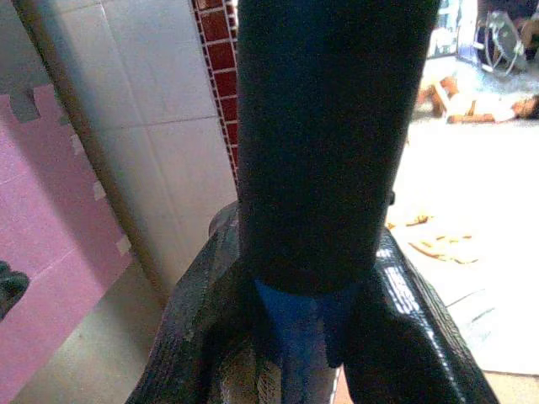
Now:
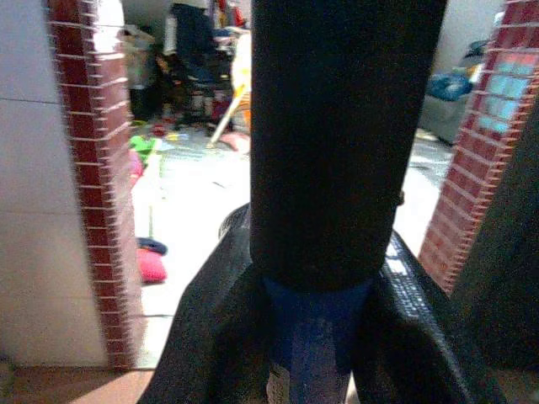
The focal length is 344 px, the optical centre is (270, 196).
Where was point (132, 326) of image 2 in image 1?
hidden
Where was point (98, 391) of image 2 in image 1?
hidden
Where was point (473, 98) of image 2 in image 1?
out of view
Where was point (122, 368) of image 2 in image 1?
hidden
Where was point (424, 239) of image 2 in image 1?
out of view
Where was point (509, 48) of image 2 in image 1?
out of view
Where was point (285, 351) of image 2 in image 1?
on the gripper
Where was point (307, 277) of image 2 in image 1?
on the gripper
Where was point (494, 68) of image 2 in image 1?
out of view
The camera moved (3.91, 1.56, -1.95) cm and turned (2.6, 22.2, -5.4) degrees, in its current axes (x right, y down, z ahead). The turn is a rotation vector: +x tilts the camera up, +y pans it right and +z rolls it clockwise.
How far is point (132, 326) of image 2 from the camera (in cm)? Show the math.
Same point in image 1: hidden, so can't triangulate
Estimated depth ≈ 89.8 cm
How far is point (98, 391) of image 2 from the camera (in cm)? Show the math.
Same point in image 1: hidden, so can't triangulate
Estimated depth ≈ 87.9 cm
